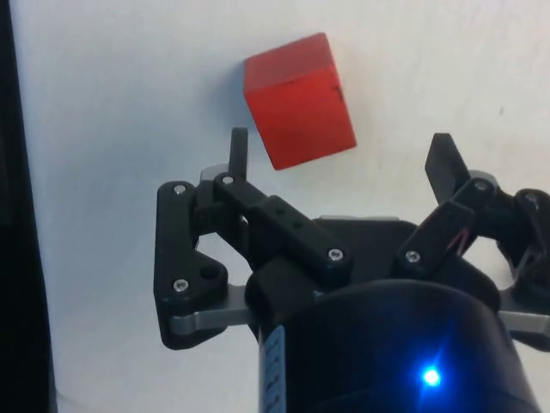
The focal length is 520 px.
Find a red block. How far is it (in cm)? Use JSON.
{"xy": [293, 90], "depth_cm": 26.5}
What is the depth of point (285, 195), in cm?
36.6
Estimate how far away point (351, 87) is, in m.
0.321
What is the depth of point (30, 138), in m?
0.337
